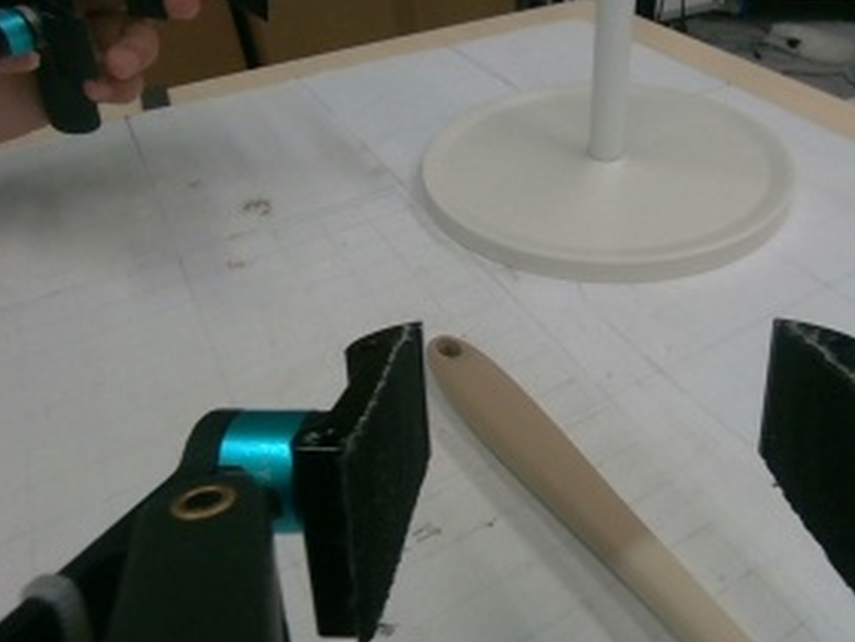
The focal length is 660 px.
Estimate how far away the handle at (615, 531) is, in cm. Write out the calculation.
Physical size ≈ 1.9 cm
Endpoints: (590, 555), (635, 514)
Size in pixels = √((635 − 590)² + (555 − 514)²) = 61 px
Distance from the camera = focal length × physical size ÷ size in pixels = 660 × 1.9 ÷ 61 = 20.6 cm
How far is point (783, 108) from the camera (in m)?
0.45
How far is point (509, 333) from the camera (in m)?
0.28
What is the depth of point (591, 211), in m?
0.33
